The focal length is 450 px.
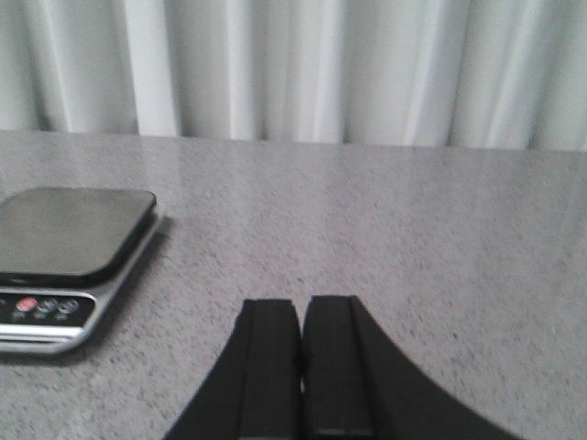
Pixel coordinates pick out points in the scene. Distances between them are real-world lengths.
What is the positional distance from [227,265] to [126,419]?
161mm

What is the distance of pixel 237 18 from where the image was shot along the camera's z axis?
0.633m

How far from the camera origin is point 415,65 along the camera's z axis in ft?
2.179

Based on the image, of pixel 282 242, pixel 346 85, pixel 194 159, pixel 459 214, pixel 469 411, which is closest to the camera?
pixel 469 411

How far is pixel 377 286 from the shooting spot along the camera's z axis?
1.238 ft

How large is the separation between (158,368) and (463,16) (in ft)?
1.935

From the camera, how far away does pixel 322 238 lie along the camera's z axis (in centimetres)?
44.4

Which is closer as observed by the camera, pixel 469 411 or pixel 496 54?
pixel 469 411

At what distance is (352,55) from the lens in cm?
66.6

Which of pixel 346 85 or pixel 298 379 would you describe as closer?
pixel 298 379

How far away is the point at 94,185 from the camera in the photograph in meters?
0.546

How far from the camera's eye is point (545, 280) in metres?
0.389

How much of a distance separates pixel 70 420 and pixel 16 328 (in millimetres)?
77

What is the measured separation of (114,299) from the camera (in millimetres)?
357

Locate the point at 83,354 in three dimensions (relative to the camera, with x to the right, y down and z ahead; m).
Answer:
(-0.139, 0.097, 0.305)

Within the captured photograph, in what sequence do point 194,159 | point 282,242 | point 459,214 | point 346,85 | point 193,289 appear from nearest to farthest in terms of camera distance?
1. point 193,289
2. point 282,242
3. point 459,214
4. point 194,159
5. point 346,85

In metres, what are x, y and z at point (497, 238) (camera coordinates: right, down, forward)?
(0.205, 0.029, 0.450)

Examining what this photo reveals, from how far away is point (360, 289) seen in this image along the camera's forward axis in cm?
37.3

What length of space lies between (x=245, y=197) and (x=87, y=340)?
24.9 centimetres

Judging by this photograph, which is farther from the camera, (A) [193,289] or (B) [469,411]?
(A) [193,289]

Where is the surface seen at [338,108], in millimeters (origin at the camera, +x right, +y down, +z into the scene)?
(73, -153, 688)

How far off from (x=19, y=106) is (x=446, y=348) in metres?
0.724

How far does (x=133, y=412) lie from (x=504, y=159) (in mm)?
578
